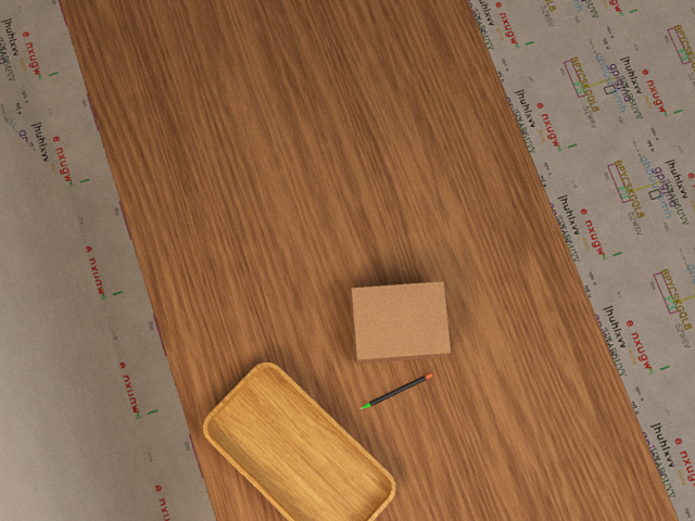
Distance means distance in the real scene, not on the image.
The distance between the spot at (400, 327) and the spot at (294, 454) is 22.5 centimetres.
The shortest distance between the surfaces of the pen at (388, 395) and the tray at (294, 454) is 3.6 centimetres.
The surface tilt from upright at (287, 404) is 90°.
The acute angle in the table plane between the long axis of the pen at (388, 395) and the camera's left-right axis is 25°.
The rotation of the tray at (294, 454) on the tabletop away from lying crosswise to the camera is 43°.
